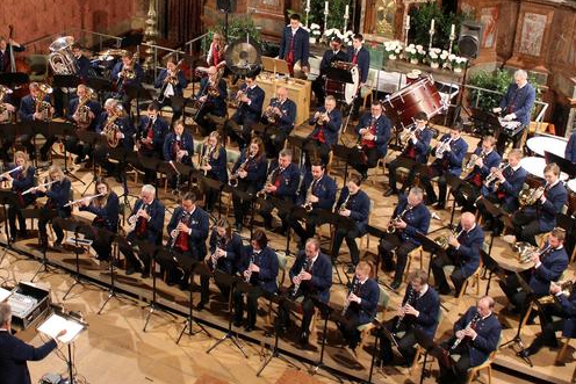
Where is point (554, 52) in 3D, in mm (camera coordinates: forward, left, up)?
(16009, -4472, 2338)

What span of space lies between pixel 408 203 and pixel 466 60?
4.51m

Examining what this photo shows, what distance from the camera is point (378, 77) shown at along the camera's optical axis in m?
15.7

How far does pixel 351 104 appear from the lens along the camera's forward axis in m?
15.1

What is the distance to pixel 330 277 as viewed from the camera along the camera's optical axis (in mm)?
10945

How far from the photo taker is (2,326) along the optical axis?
8.27 meters

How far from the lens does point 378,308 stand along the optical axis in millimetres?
11248

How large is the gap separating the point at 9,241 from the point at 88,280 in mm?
1403

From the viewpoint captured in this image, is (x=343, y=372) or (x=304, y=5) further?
(x=304, y=5)

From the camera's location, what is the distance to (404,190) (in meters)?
13.7

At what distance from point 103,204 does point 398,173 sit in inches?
177

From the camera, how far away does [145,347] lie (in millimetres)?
11282

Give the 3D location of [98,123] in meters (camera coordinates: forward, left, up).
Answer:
(14.44, 2.87, 1.03)

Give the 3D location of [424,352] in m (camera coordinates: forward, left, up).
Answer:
(10.97, -1.57, -1.85)

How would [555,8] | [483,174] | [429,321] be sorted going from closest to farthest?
[429,321] < [483,174] < [555,8]

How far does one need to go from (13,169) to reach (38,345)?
280 cm

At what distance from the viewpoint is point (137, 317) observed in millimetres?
11849

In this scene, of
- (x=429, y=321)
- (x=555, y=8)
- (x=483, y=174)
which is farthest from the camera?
(x=555, y=8)

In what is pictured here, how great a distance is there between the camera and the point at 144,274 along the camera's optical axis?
12.4 metres

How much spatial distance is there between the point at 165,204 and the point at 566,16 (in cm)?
732

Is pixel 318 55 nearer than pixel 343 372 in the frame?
No

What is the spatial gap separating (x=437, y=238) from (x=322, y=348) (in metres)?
2.04

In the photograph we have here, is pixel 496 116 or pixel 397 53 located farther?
pixel 397 53
